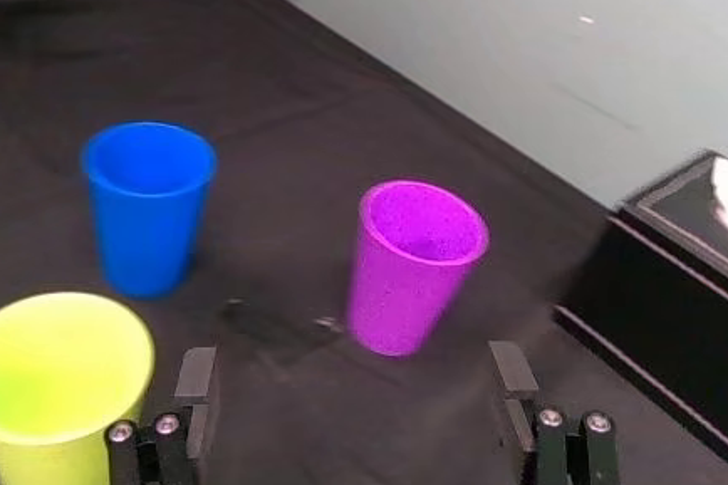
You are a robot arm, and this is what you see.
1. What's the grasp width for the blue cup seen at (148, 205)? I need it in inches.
2.2
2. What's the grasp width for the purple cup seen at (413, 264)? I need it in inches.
2.2
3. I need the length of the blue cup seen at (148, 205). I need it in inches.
3.8
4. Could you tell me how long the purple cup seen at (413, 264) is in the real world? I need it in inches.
3.8
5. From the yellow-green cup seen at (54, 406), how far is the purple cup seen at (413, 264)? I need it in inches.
6.7
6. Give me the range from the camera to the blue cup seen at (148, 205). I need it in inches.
12.4
